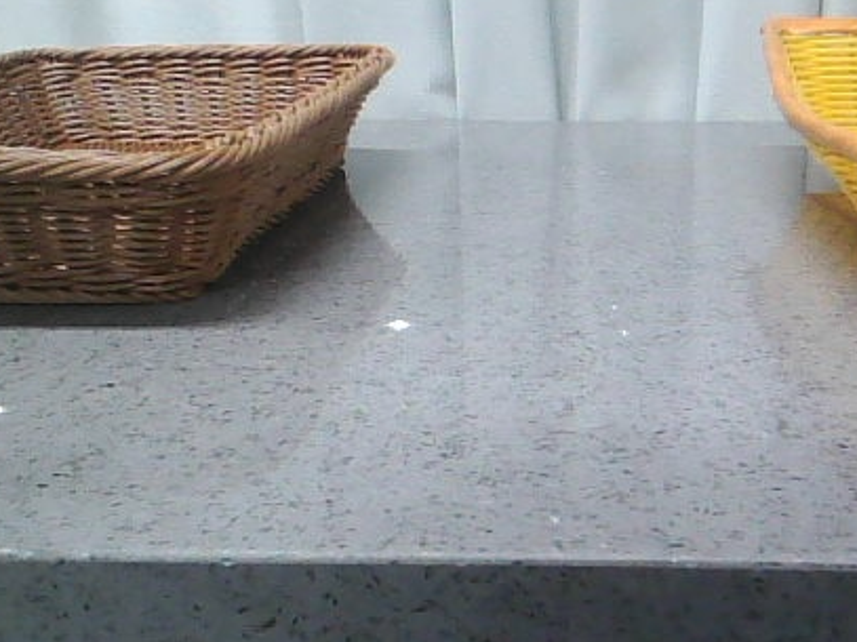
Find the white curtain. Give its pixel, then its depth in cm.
(479, 15), 79.8 cm
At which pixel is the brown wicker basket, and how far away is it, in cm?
(93, 175), 35.9 cm
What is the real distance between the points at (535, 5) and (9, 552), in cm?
65.8
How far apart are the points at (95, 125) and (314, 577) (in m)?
0.53
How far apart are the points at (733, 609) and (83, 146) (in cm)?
58.4
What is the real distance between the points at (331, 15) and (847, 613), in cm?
70.3
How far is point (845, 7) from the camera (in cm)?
79.8
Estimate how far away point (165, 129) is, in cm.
66.9
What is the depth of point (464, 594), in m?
0.26
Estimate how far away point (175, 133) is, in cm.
66.9
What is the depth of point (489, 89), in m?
0.82
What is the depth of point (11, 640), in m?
0.26
